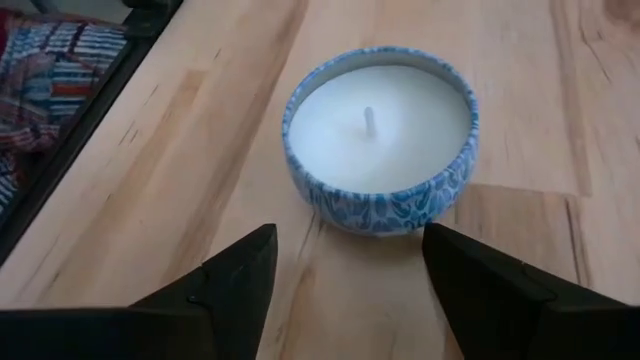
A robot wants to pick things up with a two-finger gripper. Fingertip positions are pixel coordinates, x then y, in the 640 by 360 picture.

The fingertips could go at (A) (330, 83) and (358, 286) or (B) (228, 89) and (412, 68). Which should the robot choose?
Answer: A

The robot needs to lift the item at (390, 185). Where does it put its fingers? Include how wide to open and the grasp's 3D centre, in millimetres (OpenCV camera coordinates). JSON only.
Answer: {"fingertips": [[273, 170], [501, 154]], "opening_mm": 77, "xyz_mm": [19, -6, 111]}

